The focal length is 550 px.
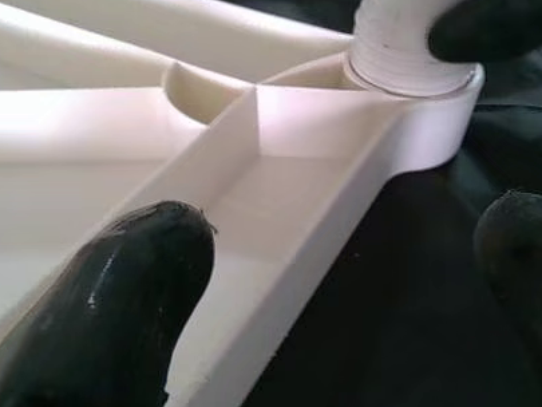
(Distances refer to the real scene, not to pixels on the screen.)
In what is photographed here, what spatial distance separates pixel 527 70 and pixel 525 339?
28.2 cm

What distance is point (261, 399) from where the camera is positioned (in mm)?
171

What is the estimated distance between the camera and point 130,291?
7.1 cm

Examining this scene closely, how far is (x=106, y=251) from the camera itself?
76mm

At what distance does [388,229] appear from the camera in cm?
22.3

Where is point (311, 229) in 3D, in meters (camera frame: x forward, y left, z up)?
(0.182, -0.014, -0.009)

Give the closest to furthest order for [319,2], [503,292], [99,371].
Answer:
[99,371]
[503,292]
[319,2]

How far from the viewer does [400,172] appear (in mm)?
247

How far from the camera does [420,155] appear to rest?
0.790 feet

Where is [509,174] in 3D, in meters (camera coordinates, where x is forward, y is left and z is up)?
(0.249, -0.113, 0.014)

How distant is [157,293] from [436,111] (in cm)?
17.8

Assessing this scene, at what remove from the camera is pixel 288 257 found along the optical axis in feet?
0.567

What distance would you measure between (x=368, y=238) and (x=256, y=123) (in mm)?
67

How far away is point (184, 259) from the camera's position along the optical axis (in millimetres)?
87

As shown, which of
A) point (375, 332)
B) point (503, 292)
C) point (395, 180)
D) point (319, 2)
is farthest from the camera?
point (319, 2)

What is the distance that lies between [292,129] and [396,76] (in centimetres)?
4.8

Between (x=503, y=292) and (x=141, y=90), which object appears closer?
(x=503, y=292)

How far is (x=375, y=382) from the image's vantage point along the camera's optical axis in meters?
0.173

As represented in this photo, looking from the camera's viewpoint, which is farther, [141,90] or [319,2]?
[319,2]

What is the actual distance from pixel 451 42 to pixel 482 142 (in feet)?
0.322

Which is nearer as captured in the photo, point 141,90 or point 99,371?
point 99,371

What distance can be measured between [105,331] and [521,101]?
288 millimetres

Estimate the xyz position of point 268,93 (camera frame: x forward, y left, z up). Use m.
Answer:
(0.222, 0.001, 0.045)
